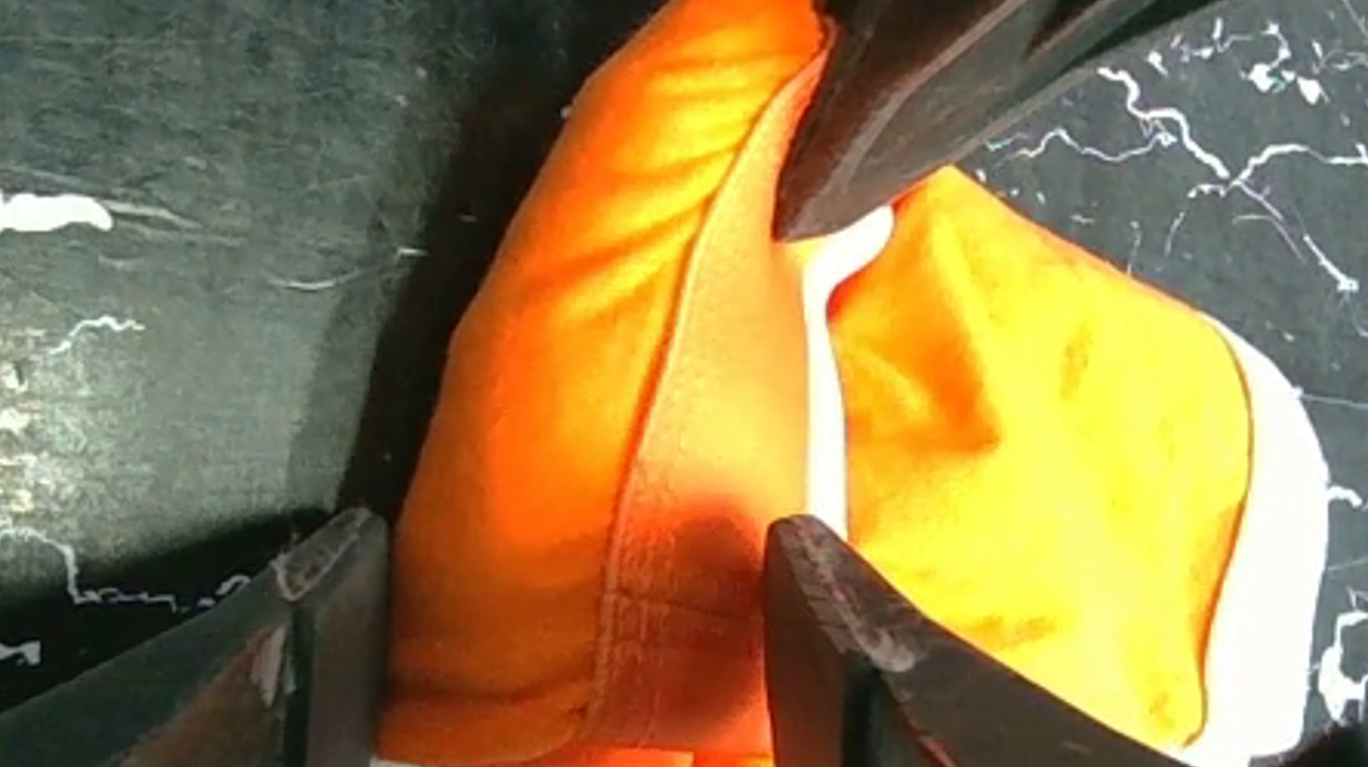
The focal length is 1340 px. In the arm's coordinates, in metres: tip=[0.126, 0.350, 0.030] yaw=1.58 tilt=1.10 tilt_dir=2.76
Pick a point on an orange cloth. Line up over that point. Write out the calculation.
Orange cloth: pixel (1042, 383)
Going straight down, the gripper lands at: (569, 541)
Offset right in the image ≈ 0.066 m
Offset up in the image ≈ 0.020 m
Image right, in the arm's axes = (cos(yaw), sin(yaw)) = (cos(1.58), sin(1.58)) = (-0.009, 1.000)
Image up, in the arm's axes = (-sin(yaw), cos(yaw)) = (-1.000, -0.009)
Move = offset right × image right + offset up × image up = 0.066 × (-0.009, 1.000) + 0.020 × (-1.000, -0.009) = (-0.021, 0.066) m
Goal = tip + move = (0.126, 0.350) + (-0.021, 0.066) = (0.105, 0.416) m
Distance to move = √((-0.021)² + 0.066²) = 0.069 m
Lined up before the move (within 0.02 m)? 0.069 ≥ 0.02, so no
